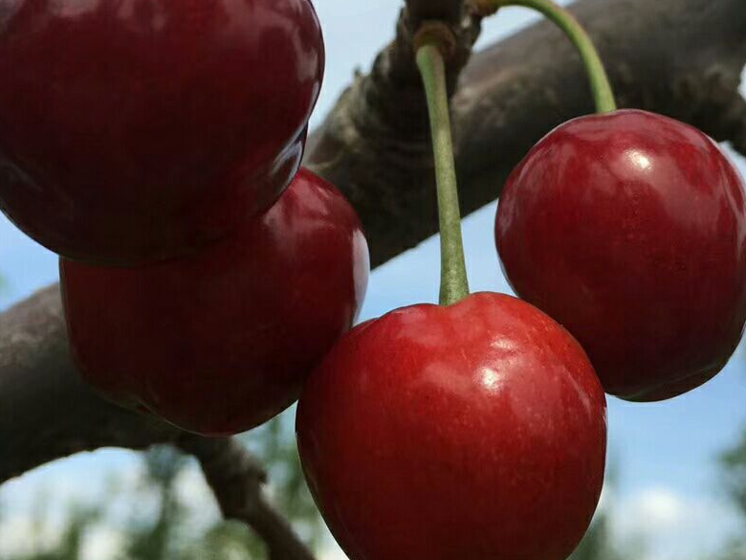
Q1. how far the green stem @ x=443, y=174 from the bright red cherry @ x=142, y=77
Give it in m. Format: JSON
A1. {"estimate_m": 0.031}

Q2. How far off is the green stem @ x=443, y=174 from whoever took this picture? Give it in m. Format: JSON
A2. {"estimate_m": 0.162}

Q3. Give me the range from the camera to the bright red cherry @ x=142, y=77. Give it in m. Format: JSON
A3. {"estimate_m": 0.141}

